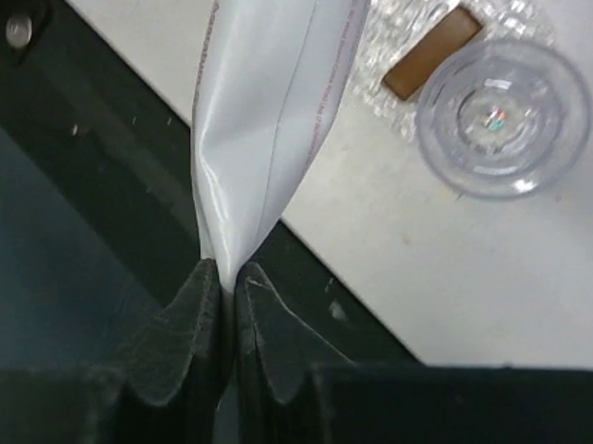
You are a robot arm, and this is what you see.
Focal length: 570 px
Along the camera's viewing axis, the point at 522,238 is three hundred ninety-five millimetres out.
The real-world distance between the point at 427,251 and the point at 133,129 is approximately two hundred sixty millimetres.
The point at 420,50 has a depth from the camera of three hundred fourteen millimetres.
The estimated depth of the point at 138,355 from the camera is eighty millimetres.
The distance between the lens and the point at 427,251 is four hundred fifteen millimetres.
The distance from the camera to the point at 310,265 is four hundred forty-six millimetres.
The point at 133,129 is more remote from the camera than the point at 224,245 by three hundred fifty millimetres.
